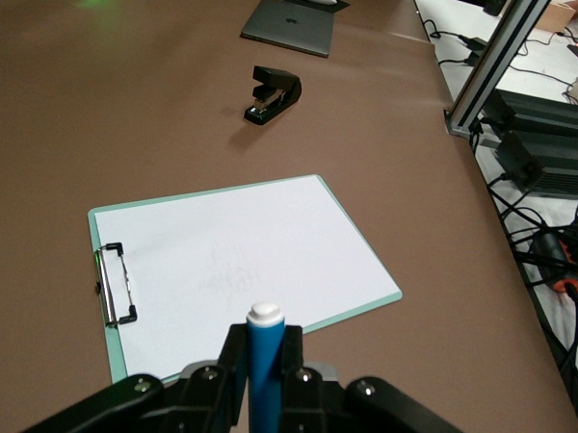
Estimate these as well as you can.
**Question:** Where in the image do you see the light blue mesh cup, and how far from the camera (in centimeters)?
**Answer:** not in the image

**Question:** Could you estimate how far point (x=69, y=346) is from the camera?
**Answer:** 32.4 cm

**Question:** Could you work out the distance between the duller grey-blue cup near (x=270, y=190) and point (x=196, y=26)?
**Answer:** no duller grey-blue cup visible

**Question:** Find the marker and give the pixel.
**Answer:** (x=266, y=361)

